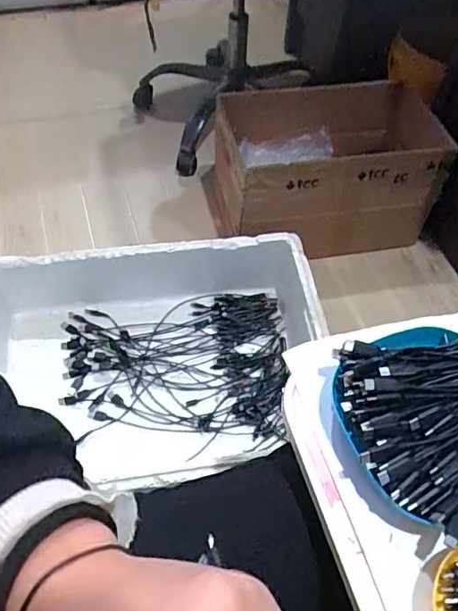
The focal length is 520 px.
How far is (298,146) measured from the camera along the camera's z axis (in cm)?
115.1

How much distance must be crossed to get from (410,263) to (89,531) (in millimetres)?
1092

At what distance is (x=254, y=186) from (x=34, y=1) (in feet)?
4.299

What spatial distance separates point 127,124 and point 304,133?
1.761ft

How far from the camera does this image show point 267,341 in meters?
1.015

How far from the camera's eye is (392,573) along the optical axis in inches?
13.63

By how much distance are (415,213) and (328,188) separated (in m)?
0.236

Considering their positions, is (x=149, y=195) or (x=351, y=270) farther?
(x=149, y=195)

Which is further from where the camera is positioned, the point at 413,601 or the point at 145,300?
the point at 145,300

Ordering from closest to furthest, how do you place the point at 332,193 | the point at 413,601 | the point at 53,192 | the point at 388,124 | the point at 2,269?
1. the point at 413,601
2. the point at 2,269
3. the point at 332,193
4. the point at 388,124
5. the point at 53,192

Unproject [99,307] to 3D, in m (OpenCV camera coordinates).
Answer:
(-0.260, 0.004, 1.059)

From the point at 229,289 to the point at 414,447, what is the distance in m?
0.741

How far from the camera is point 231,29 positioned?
4.422ft

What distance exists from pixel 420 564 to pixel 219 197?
1.074 metres

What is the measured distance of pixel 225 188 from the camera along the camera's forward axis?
1281mm

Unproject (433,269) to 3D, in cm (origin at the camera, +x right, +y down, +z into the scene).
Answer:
(47.5, -8.4, 120.6)

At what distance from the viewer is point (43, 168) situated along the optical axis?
1454mm

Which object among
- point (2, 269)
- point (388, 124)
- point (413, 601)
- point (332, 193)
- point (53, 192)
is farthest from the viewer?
point (53, 192)

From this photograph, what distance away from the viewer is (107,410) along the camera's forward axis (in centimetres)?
93.0

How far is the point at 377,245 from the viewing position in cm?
118.9

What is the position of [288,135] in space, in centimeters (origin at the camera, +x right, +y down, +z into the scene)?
(12.9, -36.8, 112.4)

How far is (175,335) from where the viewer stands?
40.44 inches

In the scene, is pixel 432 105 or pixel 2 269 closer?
pixel 2 269
